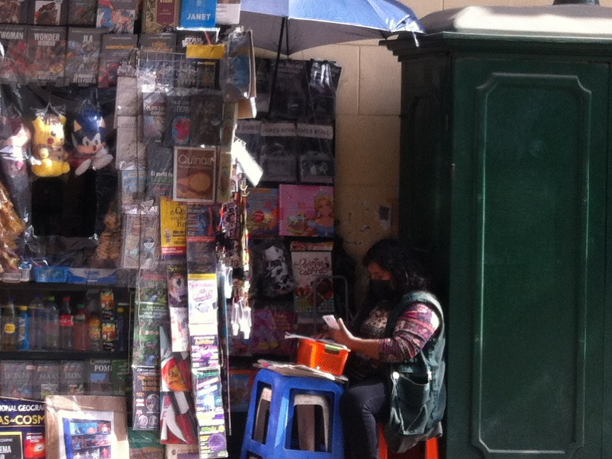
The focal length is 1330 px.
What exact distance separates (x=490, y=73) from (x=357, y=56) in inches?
44.9

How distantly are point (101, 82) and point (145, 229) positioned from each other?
0.69 m

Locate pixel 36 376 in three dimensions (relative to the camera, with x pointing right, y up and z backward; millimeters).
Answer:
(-1219, -666, -6031)

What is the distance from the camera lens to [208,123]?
6.00m

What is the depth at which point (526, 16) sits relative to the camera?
249 inches

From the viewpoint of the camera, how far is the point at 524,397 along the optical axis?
20.9 ft

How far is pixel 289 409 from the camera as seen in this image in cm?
629

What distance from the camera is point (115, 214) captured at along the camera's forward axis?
6.08m

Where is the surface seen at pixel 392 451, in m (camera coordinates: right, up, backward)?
(0.40, -1.03, -6.24)

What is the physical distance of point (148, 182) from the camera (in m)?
5.99

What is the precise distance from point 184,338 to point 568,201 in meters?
1.94

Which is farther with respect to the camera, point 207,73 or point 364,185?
point 364,185

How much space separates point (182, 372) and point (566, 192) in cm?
201

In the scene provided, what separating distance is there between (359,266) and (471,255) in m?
1.06

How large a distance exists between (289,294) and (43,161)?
1.79m

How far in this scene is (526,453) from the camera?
6.38 m

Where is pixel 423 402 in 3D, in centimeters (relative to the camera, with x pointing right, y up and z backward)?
(54, -80, -615)

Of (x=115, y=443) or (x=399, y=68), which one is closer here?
(x=115, y=443)

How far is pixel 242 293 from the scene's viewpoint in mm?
6282

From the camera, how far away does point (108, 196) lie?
6.21m
